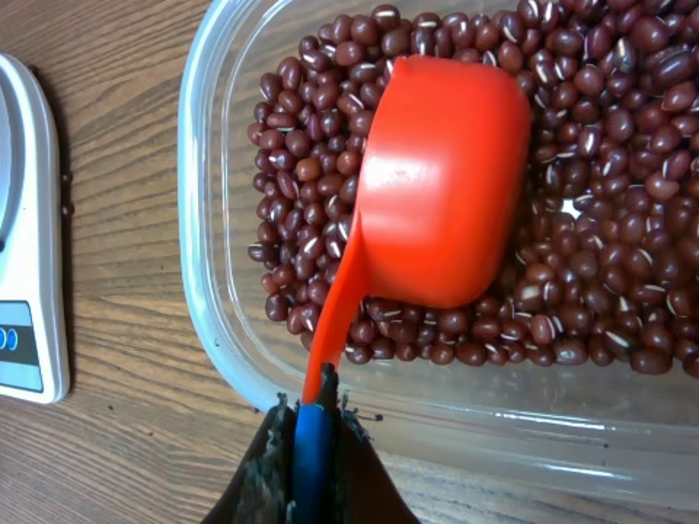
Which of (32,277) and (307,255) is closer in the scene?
(307,255)

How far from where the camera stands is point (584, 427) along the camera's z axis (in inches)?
5.69

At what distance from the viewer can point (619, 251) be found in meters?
0.11

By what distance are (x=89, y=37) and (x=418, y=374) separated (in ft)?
0.87

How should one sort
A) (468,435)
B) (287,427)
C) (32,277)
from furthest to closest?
(32,277), (468,435), (287,427)

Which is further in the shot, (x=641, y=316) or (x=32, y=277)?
(x=32, y=277)

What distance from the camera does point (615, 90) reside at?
0.376ft

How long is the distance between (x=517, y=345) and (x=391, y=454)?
7.8 centimetres

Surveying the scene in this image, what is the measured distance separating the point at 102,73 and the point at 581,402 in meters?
0.28

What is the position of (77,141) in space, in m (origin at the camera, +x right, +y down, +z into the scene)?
(-0.162, -0.072, 0.273)

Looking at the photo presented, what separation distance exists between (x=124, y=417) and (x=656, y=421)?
0.24 metres

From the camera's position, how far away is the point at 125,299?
251 mm

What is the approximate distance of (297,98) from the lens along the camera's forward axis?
0.13 m

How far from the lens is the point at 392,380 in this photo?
0.17 m

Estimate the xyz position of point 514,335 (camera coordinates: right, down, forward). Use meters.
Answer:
(0.041, 0.018, 0.121)

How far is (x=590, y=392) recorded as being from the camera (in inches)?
5.66

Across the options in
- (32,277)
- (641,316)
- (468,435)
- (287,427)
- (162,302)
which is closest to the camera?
(287,427)

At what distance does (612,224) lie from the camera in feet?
0.39

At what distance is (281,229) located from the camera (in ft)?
0.43

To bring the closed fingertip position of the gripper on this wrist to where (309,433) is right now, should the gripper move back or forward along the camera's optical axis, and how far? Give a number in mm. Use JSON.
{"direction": "back", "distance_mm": 19}

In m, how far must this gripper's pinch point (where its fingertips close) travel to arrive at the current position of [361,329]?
0.04

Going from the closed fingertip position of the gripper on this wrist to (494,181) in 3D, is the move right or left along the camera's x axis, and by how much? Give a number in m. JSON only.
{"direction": "right", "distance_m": 0.033}

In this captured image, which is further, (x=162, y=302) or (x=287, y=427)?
(x=162, y=302)

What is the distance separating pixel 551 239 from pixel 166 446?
20.8 centimetres

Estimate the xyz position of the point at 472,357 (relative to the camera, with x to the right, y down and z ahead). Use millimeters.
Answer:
(31, 24, 123)

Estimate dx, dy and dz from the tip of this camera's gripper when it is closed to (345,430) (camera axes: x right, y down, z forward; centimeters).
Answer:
(0.4, -0.6, -1.5)
